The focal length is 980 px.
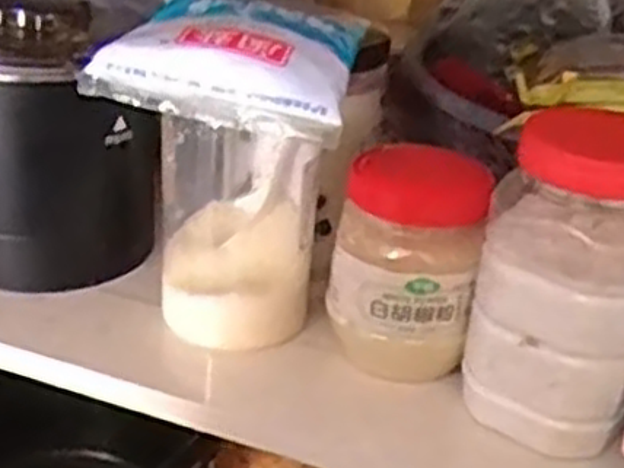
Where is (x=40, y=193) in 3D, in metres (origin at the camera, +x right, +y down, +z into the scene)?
(-0.157, -0.024, 0.559)

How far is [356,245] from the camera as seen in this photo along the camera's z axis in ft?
1.66

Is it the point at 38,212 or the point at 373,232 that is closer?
the point at 373,232

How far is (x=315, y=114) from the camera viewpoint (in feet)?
1.40

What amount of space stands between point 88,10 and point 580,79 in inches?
10.89

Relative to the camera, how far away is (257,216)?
0.56 m

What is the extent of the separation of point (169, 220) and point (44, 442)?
374 millimetres

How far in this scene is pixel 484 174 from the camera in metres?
0.48

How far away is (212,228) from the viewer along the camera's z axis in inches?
21.88

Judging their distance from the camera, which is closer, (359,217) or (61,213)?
(359,217)

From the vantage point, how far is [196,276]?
21.65 inches

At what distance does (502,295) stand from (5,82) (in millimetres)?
290

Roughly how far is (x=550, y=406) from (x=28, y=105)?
1.032 ft

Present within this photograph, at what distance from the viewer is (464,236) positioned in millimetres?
493

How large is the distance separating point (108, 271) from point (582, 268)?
0.946 ft

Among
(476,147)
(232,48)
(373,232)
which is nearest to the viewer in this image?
(232,48)

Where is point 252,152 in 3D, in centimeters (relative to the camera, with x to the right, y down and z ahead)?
(-3.5, -4.8, 58.0)

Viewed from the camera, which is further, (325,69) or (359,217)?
(359,217)

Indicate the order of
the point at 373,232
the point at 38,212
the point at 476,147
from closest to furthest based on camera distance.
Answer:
the point at 373,232 < the point at 38,212 < the point at 476,147

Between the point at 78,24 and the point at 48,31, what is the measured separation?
0.02 m

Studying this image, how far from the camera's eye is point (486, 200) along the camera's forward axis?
1.570 ft

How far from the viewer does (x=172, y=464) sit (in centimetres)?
63.0

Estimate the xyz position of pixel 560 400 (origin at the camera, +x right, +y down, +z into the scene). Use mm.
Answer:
(115, 77, 458)
